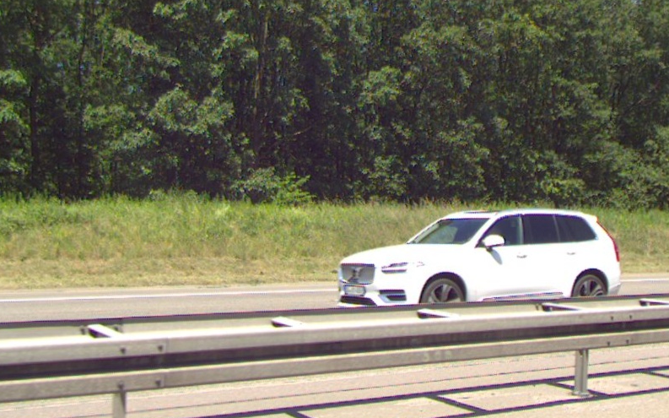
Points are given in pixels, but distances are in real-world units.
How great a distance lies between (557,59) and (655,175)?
378 inches

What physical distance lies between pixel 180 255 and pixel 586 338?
2077 cm

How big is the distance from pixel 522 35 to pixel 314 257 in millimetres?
28889

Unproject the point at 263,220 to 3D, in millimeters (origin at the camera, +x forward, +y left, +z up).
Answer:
(30196, 2618, -402)

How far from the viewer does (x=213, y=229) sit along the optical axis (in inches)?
1123

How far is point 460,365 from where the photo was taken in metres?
8.07

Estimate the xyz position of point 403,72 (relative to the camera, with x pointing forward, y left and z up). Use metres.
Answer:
(46.42, -3.79, 7.30)

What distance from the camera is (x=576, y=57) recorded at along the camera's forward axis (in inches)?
2375

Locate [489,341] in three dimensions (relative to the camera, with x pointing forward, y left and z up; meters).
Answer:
(6.06, -1.11, -0.92)

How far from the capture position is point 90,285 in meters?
21.1

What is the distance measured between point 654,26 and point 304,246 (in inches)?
1588

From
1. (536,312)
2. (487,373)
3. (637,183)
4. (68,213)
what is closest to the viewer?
(536,312)

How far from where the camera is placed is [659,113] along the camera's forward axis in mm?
61030

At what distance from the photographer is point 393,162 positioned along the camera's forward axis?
2158 inches

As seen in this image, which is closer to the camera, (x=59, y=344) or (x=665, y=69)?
(x=59, y=344)

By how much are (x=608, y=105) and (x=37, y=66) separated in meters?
37.6

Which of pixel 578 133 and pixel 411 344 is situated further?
pixel 578 133

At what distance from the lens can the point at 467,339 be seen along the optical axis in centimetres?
602

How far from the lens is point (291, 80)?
1761 inches

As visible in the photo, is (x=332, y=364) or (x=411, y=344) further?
(x=411, y=344)

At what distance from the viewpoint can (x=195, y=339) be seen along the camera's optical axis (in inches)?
191

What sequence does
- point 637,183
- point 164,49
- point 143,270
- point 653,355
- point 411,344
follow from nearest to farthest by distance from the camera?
1. point 411,344
2. point 653,355
3. point 143,270
4. point 164,49
5. point 637,183

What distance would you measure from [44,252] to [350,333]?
20898 mm
